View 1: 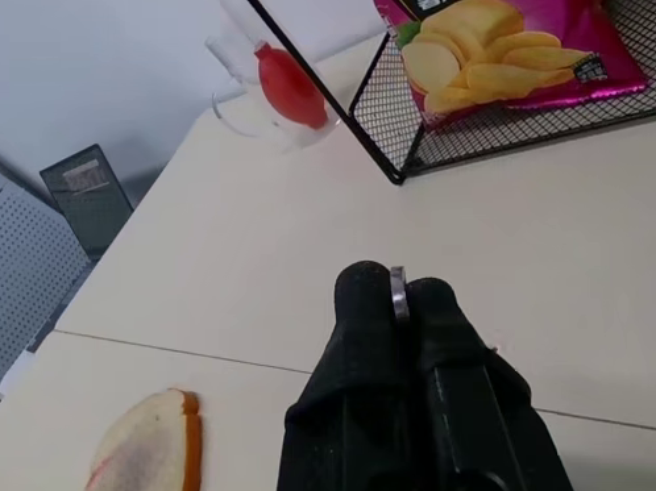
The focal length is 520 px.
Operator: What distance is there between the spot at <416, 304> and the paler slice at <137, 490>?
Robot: 30.4 cm.
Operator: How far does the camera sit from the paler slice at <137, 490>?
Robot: 31.9 cm.
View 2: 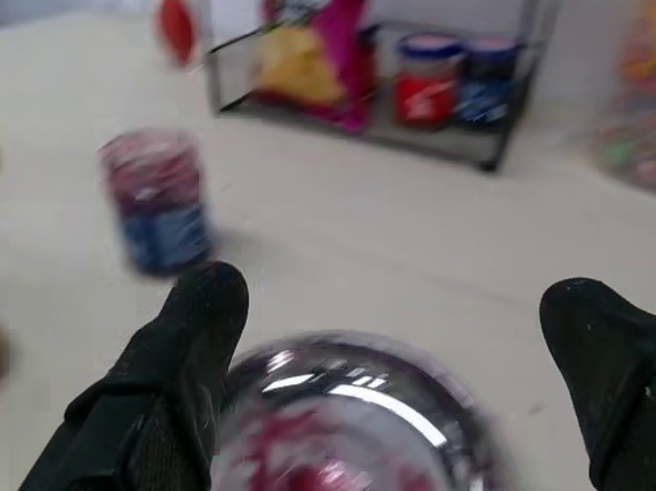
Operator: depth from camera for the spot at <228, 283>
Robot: 9.7 cm.
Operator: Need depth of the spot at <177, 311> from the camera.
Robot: 8.5 cm.
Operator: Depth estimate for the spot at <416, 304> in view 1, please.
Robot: 8.8 cm.
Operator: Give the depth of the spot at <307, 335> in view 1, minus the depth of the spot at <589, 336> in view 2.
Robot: 24.4 cm.
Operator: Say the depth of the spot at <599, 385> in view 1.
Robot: 19.8 cm.
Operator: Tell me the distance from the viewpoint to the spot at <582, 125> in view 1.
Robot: 28.3 cm.
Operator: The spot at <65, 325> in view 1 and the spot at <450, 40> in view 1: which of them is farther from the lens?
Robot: The spot at <65, 325> in view 1.
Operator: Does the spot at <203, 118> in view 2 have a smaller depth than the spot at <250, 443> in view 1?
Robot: No.
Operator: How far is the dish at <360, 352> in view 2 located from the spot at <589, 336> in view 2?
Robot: 17.5 cm.
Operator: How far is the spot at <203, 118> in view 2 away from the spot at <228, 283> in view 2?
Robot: 49.5 cm.
